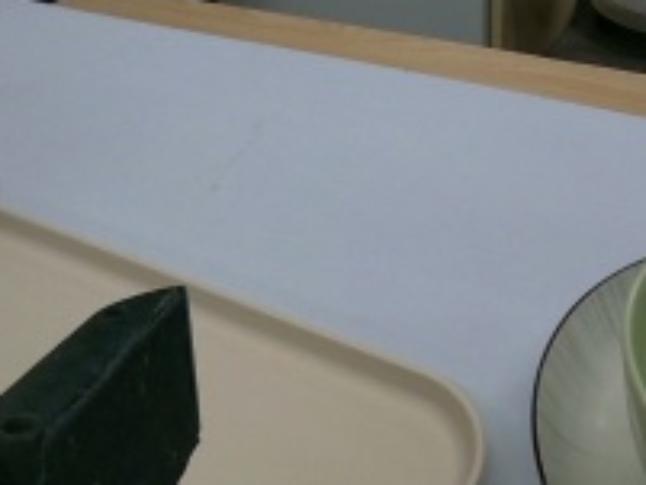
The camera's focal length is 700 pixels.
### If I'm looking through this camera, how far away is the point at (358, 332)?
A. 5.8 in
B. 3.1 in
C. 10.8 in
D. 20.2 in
C.

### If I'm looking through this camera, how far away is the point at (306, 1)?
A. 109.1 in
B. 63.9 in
B.

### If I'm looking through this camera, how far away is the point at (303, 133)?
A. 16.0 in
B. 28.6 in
A.

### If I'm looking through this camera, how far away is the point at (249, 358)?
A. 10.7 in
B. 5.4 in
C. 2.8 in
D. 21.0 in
A.

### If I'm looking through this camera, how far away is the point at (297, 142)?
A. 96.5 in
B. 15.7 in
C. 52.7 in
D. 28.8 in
B.

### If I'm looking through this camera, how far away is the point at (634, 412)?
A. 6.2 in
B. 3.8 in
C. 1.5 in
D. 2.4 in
A.

